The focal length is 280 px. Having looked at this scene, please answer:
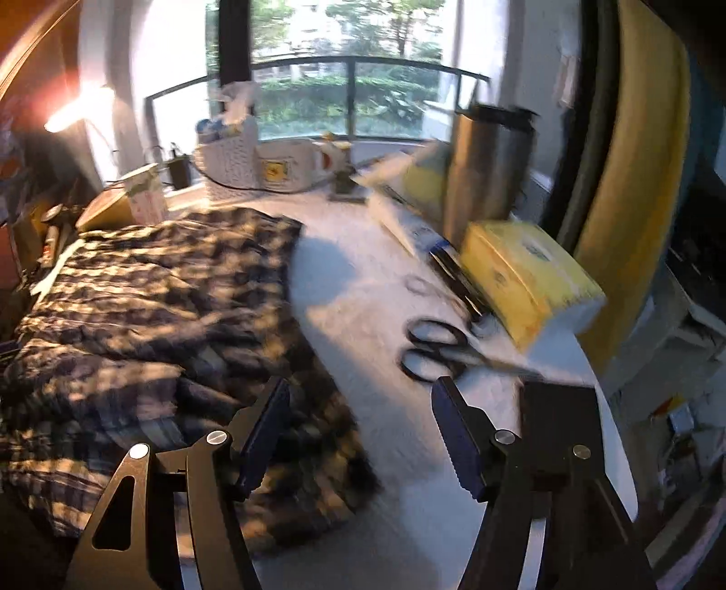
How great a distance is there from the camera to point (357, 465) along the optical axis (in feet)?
0.452

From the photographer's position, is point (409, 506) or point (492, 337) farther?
point (492, 337)

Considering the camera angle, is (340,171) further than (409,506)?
Yes

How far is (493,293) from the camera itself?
0.653ft

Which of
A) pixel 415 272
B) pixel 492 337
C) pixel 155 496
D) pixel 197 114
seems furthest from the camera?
pixel 197 114

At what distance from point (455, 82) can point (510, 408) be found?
7.377 feet

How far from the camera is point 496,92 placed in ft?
4.330

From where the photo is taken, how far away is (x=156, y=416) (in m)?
0.130

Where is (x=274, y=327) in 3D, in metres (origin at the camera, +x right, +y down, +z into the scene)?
(-0.059, 0.011, 0.191)

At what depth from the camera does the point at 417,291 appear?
235 millimetres

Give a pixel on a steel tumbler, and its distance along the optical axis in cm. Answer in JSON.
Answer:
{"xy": [490, 168], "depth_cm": 20.2}

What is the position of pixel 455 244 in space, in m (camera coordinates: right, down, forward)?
(0.096, -0.067, 0.264)

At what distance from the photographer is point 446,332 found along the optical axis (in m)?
0.202

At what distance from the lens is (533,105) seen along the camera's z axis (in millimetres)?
1187

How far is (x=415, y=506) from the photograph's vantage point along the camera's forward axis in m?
0.122

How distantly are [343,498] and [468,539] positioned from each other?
0.074 meters

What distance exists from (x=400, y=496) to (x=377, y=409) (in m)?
0.056

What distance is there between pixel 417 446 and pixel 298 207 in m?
0.331
